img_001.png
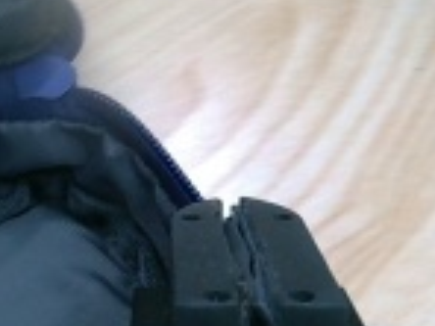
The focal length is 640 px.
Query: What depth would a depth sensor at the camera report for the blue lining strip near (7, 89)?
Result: 14.8 cm
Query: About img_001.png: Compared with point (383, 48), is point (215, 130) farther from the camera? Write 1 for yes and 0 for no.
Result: 0
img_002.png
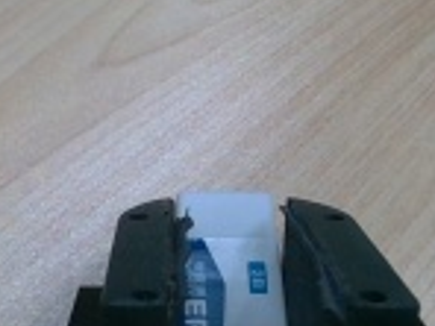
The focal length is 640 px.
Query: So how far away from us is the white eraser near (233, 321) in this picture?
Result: 8.8 cm
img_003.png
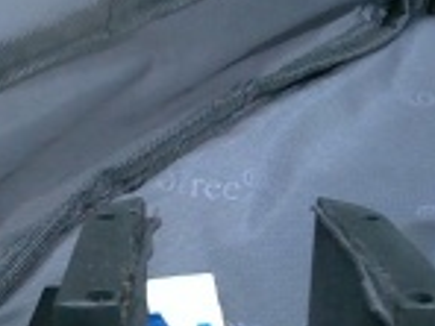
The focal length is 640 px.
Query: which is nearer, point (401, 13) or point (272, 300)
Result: Point (272, 300)
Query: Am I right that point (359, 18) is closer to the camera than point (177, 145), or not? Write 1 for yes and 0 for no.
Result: 0
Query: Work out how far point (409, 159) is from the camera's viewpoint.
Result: 17.8 cm
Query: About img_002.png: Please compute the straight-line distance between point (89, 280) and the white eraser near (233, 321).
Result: 3.5 cm
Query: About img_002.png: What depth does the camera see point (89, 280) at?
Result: 11.2 cm
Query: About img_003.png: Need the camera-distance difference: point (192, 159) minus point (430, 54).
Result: -3.3 cm
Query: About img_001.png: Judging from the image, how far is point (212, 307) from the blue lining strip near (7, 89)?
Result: 9.2 cm
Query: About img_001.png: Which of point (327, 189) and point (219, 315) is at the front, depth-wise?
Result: Point (219, 315)
